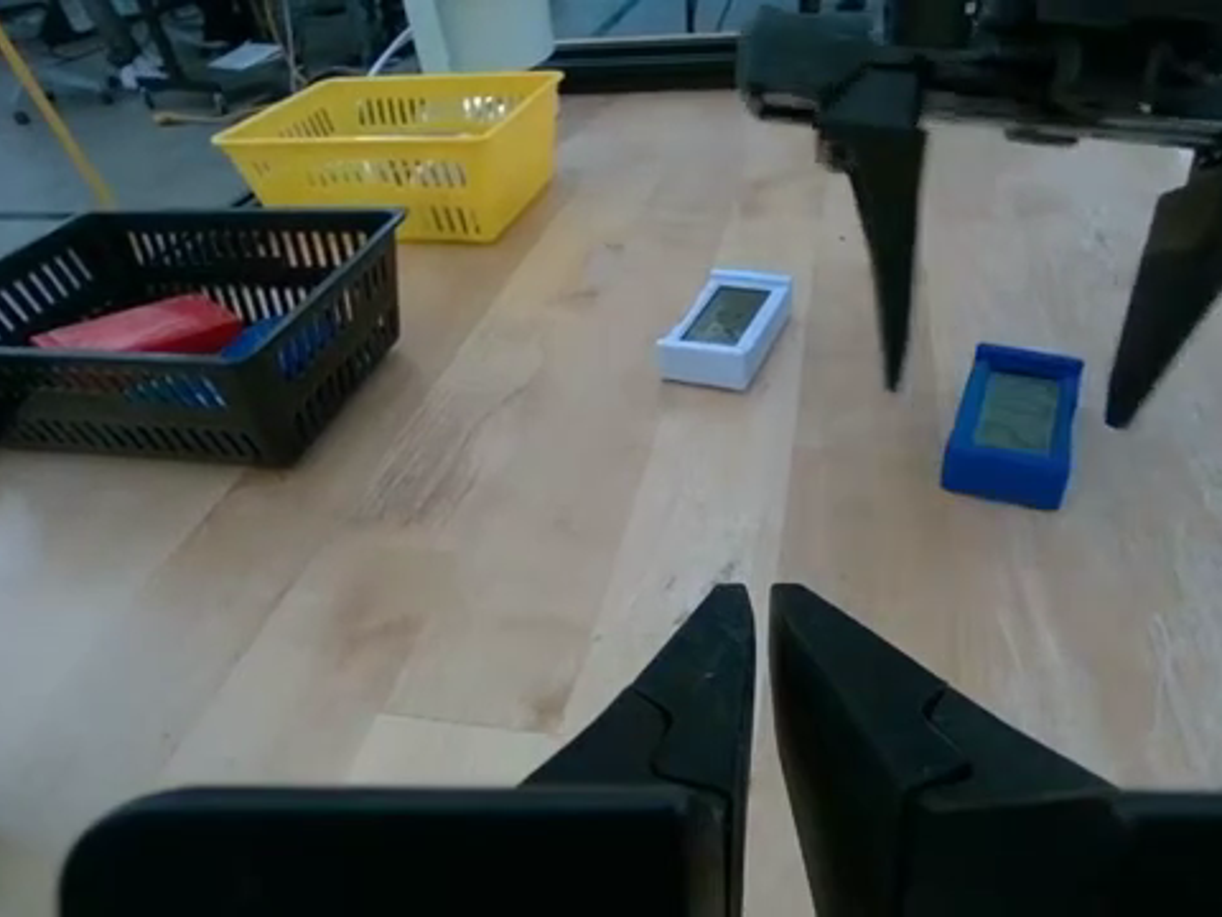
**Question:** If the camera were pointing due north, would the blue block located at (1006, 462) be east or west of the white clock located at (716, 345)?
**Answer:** east

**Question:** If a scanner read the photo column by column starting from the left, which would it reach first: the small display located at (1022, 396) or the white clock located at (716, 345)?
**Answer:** the white clock

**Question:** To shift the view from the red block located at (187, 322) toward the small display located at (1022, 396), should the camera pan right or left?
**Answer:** right

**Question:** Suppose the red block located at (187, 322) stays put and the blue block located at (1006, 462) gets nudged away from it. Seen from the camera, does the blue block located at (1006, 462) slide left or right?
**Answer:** right

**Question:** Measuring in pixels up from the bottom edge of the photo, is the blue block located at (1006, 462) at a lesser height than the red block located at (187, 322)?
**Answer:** yes

